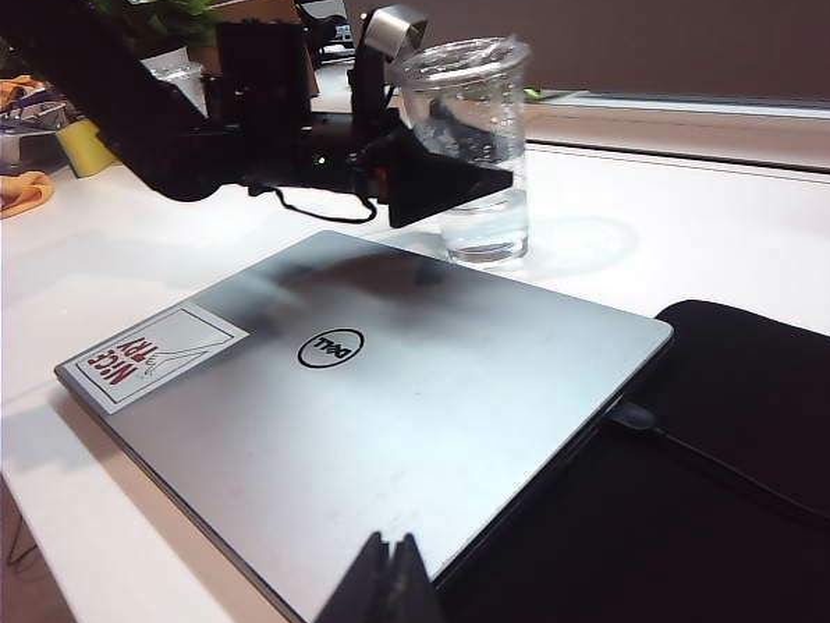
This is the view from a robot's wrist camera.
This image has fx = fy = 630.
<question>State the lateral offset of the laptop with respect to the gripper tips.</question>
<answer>5 centimetres left</answer>
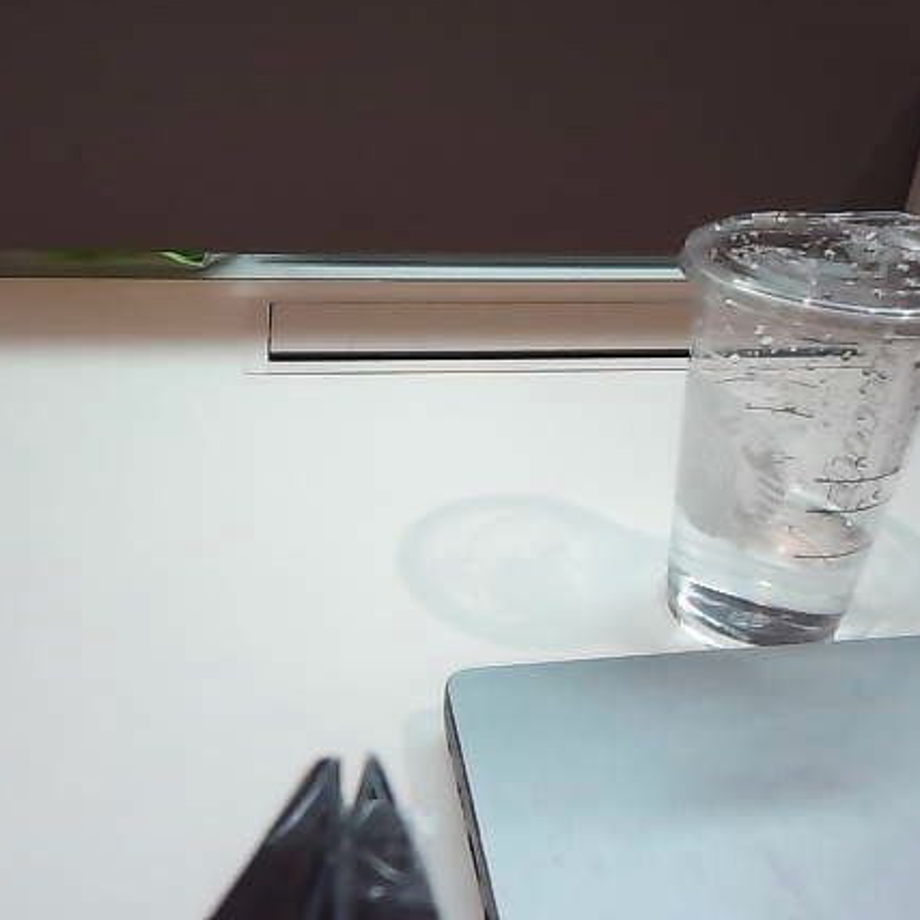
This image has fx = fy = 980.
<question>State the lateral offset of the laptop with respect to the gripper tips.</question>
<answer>15 centimetres right</answer>
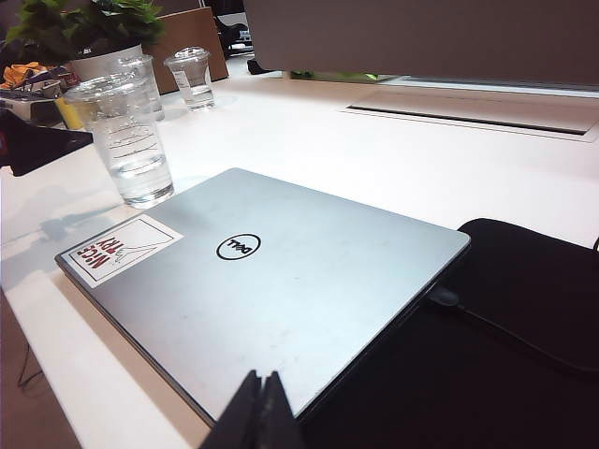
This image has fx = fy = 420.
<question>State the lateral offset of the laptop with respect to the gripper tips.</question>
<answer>4 centimetres left</answer>
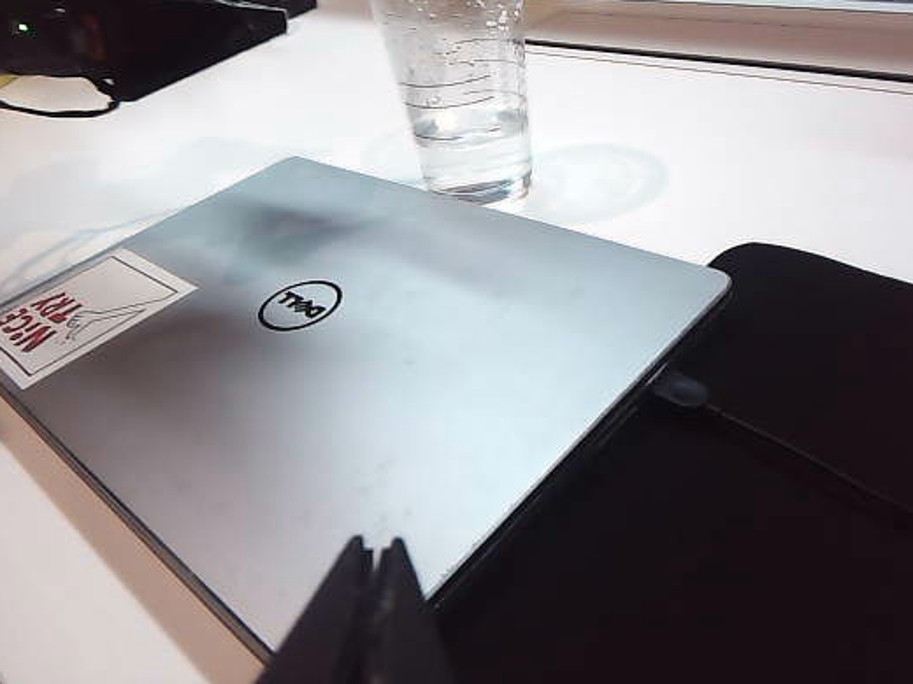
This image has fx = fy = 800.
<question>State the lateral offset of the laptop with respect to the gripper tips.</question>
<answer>5 centimetres left</answer>
